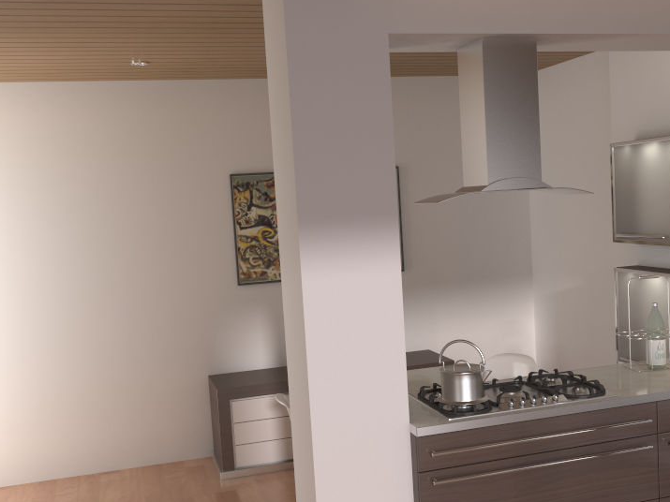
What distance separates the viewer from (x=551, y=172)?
626cm

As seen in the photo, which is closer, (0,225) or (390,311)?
(390,311)

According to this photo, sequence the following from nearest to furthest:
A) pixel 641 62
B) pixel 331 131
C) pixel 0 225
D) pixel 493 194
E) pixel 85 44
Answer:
1. pixel 331 131
2. pixel 85 44
3. pixel 641 62
4. pixel 0 225
5. pixel 493 194

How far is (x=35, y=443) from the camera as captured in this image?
573cm

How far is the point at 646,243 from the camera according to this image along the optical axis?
4.68 meters

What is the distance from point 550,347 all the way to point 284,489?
8.10ft

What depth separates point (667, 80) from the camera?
465 cm

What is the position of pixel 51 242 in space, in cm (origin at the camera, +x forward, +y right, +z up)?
(571, -192, 6)

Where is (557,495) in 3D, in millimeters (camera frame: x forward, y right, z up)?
(3387, 921, -1017)

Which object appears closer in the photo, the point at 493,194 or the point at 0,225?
the point at 0,225

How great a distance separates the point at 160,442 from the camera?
595 cm

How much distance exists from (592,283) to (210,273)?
2.72 m

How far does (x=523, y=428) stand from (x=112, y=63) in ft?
10.8

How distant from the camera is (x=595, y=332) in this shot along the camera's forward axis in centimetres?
582

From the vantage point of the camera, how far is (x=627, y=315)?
16.1 feet

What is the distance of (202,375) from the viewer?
19.7 ft

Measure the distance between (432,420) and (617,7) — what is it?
187 centimetres

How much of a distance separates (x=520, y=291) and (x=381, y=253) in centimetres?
367

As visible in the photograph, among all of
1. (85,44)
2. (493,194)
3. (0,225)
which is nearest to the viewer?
(85,44)

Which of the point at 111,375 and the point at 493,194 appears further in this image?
the point at 493,194

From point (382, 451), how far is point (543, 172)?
3693 mm

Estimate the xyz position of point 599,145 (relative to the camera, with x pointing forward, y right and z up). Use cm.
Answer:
(562, 180, 72)

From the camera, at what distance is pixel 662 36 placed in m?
3.58
